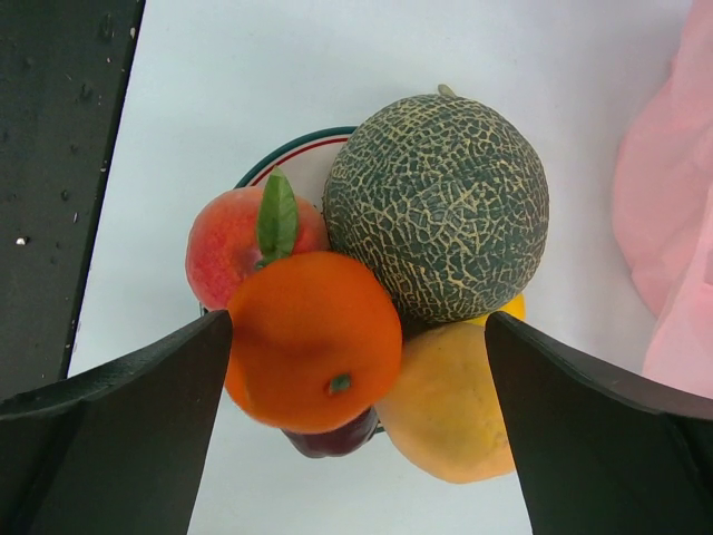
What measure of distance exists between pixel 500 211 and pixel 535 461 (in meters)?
0.108

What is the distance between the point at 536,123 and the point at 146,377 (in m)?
0.340

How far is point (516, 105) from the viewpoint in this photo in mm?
335

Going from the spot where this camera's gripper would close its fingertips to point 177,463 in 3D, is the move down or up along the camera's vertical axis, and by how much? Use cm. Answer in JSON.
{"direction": "down", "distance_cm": 3.1}

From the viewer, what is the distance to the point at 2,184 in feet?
0.740

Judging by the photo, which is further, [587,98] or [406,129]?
[587,98]

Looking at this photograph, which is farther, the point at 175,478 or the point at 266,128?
the point at 266,128

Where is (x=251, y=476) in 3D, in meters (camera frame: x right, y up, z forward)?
(-0.074, -0.139, 0.290)

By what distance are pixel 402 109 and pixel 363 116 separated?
0.093 metres

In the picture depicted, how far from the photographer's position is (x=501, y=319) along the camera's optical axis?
0.445 ft

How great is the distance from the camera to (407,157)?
0.616 feet

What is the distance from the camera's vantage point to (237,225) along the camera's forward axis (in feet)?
0.635

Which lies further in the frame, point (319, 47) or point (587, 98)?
point (587, 98)

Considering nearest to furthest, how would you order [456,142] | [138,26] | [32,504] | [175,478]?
[32,504]
[175,478]
[456,142]
[138,26]

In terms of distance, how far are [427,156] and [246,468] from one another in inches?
9.18

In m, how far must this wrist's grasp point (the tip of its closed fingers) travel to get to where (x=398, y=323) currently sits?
0.033

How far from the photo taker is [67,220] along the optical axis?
0.237 meters

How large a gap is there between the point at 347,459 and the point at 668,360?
0.899 feet

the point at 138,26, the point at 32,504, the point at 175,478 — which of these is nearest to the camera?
the point at 32,504

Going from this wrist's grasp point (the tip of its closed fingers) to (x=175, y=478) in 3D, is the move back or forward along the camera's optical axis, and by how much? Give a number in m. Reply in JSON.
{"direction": "back", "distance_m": 0.045}

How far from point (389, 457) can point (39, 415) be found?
0.975 feet

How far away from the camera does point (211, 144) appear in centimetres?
26.1

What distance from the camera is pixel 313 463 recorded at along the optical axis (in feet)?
1.001

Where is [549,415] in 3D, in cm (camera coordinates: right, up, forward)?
(4.3, -3.3, 9.9)

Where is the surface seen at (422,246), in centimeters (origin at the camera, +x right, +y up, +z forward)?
(2.6, 1.0, 18.6)

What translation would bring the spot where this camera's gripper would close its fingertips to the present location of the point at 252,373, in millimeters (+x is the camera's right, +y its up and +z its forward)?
(-37, -20, 4)

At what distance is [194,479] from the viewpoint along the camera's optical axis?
117 millimetres
